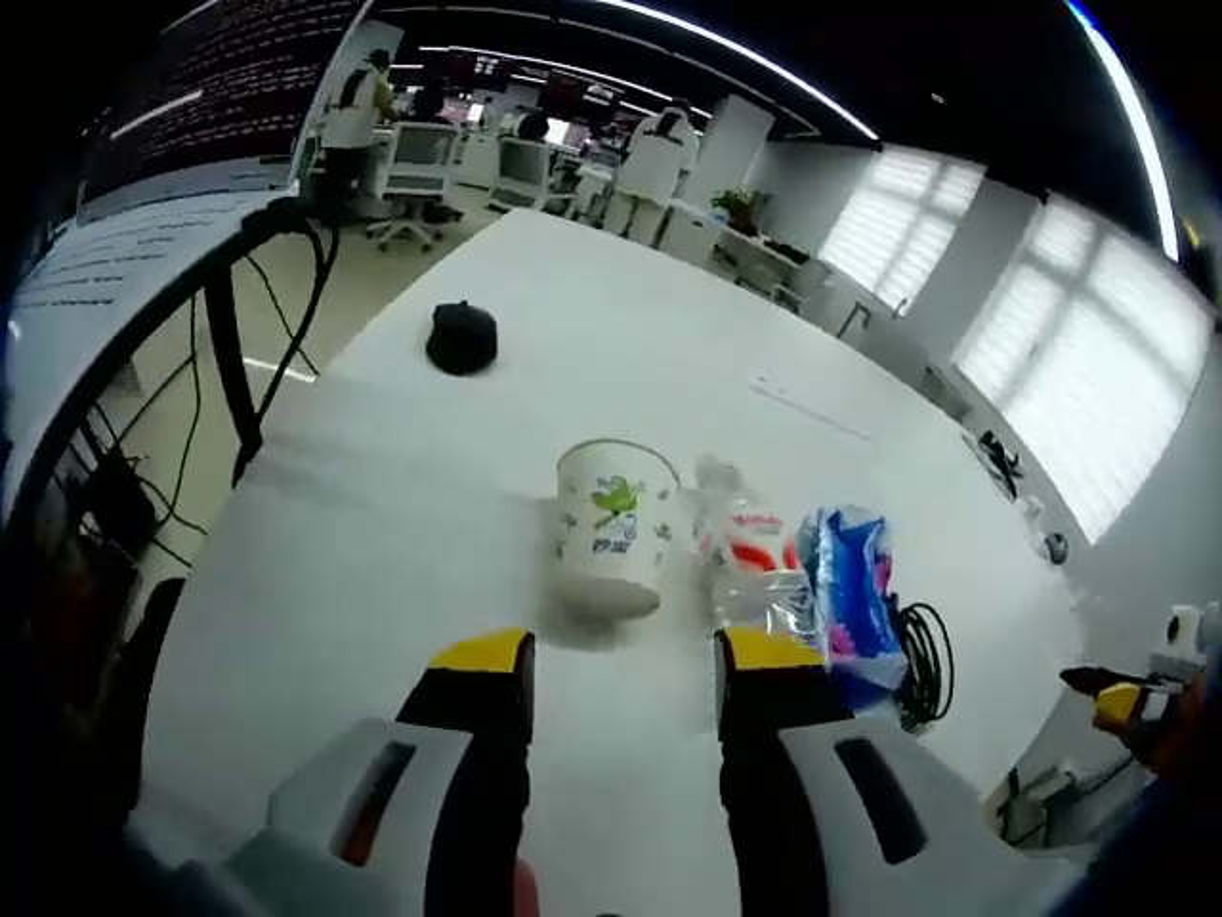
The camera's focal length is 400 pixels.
Check this for me: is the white paper cup narrower than 89 mm? (yes/no) Answer: Yes.
Which way does the white paper cup need to move relative to the camera to reach the black mouse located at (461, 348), farther or closer? Answer: Farther.
Considering only the image's vertical axis, to reach the white paper cup, which way does the black mouse need to move? Answer: Down.
